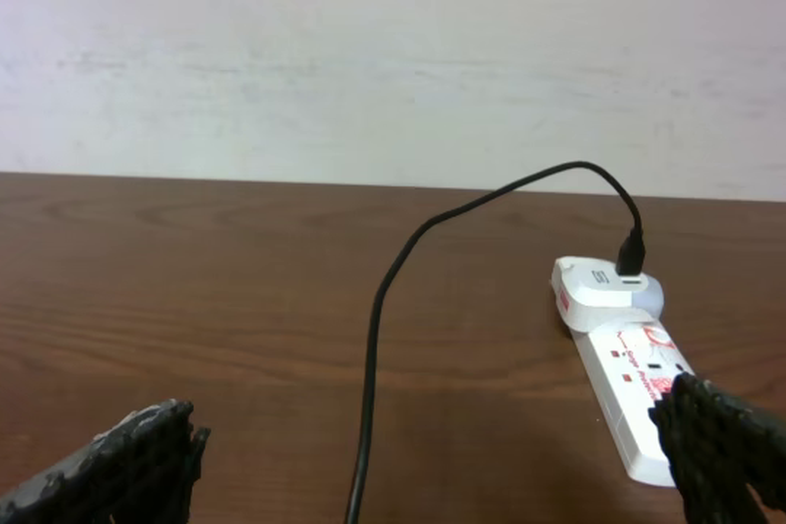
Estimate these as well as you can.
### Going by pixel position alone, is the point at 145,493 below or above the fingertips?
below

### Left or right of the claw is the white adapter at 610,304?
right

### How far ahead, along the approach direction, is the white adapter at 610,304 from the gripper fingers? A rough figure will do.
~8 inches

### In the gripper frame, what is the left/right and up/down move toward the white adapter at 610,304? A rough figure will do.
right: 5 inches, down: 4 inches

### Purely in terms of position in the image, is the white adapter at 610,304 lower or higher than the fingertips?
higher

